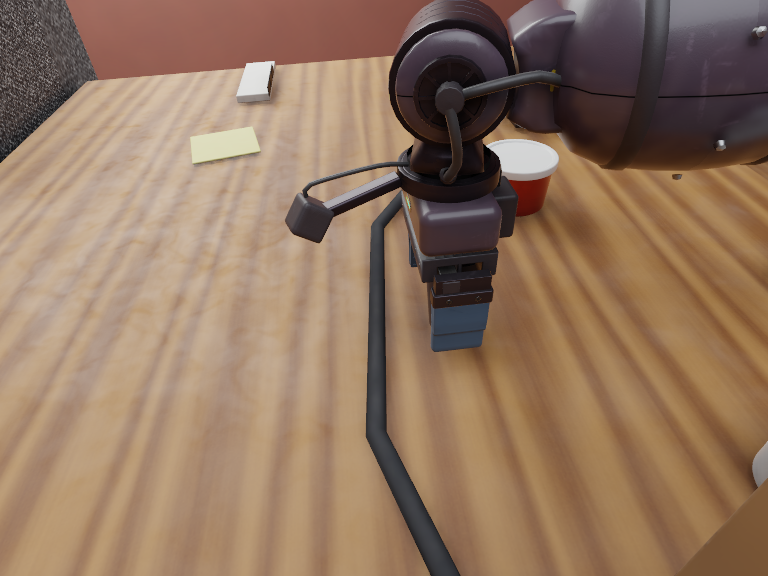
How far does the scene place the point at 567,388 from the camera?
15.03 inches

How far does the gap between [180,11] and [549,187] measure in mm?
2397

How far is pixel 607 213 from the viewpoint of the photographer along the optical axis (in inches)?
22.25

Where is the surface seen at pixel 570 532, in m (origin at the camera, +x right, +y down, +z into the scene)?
(0.116, 0.152, 0.300)

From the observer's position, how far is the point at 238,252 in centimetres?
54.0

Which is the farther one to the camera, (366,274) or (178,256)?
(178,256)

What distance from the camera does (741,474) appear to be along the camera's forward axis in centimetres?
32.3

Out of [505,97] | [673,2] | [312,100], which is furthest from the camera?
[312,100]

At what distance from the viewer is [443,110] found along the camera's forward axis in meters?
0.258

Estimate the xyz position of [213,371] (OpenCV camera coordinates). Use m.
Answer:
(-0.145, 0.071, 0.411)

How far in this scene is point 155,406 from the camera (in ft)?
1.268

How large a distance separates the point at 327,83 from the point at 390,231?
1.760 ft

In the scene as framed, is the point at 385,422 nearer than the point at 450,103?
No

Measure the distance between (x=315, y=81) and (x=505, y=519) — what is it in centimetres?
89.2

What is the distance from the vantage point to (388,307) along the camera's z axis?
461mm

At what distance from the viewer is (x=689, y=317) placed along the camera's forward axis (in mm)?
434

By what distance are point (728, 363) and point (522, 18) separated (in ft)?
1.045

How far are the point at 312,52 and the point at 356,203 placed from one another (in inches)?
98.43

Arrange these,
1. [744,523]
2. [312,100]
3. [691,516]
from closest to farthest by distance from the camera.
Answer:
[744,523]
[691,516]
[312,100]

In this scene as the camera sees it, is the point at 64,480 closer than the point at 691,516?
No

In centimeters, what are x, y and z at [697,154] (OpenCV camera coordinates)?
(16.2, -6.9, 25.1)

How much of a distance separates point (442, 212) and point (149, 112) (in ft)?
2.585

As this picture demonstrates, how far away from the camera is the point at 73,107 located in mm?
918
